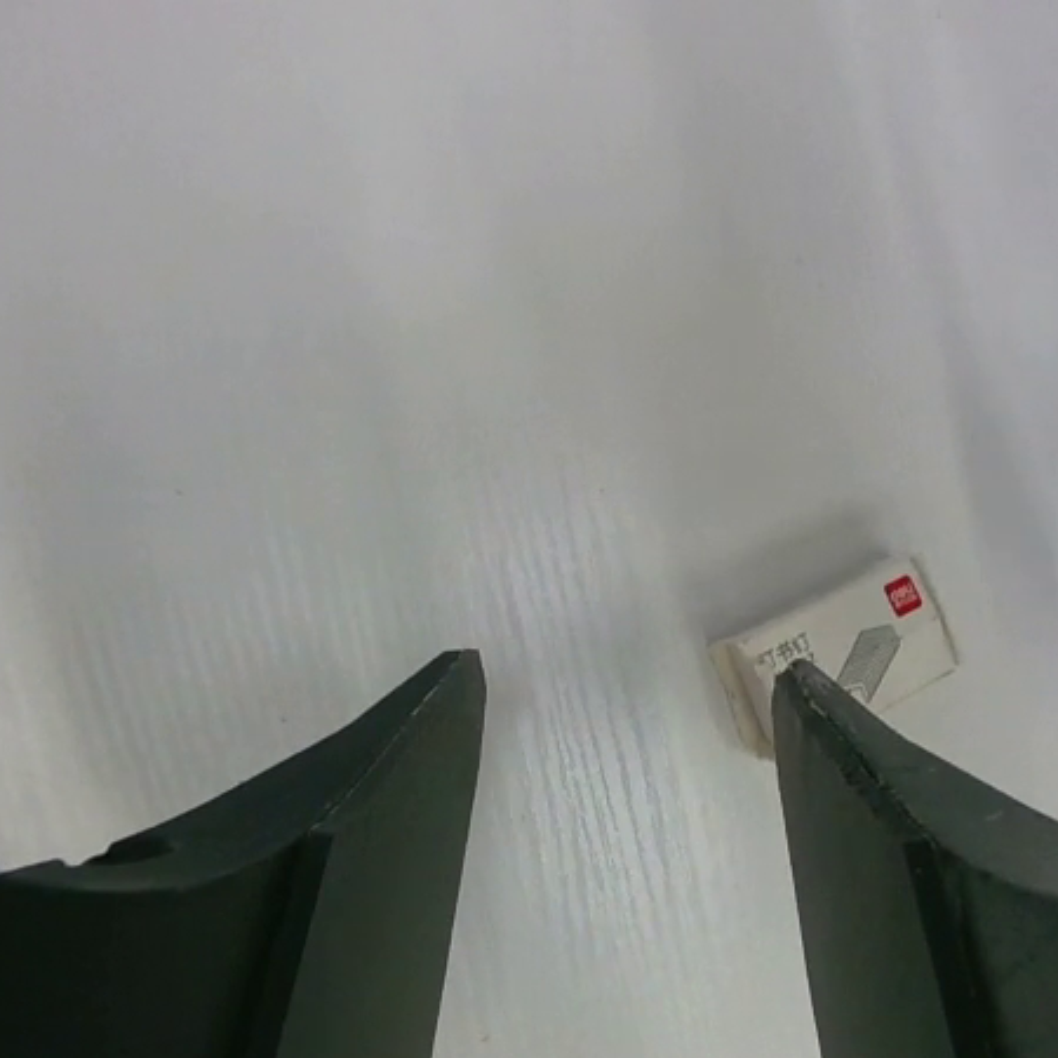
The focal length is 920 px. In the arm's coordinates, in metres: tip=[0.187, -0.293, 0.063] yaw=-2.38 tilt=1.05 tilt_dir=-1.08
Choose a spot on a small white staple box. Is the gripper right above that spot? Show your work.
Small white staple box: at (875, 633)
Spot straight below the gripper: (524, 681)
Gap right in the picture ≈ 0.082 m
Gap up in the picture ≈ 0.010 m
Picture right, in the arm's axes = (cos(yaw), sin(yaw)) = (cos(-2.38), sin(-2.38)) = (-0.724, -0.690)
Picture up, in the arm's axes = (-sin(yaw), cos(yaw)) = (0.690, -0.724)
Move = gap right · picture right + gap up · picture up = 0.082 · (-0.724, -0.690) + 0.010 · (0.690, -0.724) = (-0.052, -0.064) m
New position = tip + move = (0.187, -0.293) + (-0.052, -0.064) = (0.135, -0.357) m
Distance to move = √((-0.052)² + (-0.064)²) = 0.082 m
Lined up (within 0.02 m)? 0.082 ≥ 0.02, so no
